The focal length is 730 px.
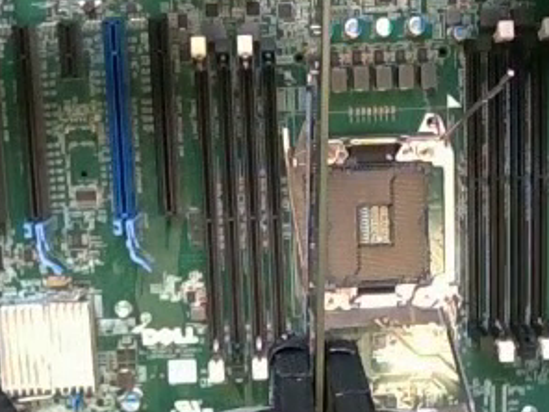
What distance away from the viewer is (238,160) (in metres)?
0.34

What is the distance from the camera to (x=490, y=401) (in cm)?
36.6

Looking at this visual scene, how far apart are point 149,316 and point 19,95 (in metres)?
0.12

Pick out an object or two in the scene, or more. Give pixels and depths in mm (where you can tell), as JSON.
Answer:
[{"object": "bare processor socket", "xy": [384, 232], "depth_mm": 349}, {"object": "motherboard", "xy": [86, 240], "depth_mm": 345}, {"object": "ram", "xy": [325, 166]}]

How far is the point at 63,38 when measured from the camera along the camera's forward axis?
0.32 m

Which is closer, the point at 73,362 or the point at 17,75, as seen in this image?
the point at 17,75

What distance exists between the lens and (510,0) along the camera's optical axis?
33.3 cm

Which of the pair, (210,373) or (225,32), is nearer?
(225,32)

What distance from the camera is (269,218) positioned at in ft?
1.13

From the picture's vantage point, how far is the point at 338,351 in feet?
0.50

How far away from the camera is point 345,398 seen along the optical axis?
128 millimetres

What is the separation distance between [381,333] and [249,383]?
68 mm

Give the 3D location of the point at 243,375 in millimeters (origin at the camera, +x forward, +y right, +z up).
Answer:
(354, -15, -80)

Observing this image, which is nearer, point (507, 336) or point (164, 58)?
point (164, 58)

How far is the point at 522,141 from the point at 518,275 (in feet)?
0.21

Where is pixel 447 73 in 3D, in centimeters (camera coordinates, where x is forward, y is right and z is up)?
(33.7, 8.0, 6.2)

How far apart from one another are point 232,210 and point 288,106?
2.16 inches

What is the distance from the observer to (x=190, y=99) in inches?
13.17
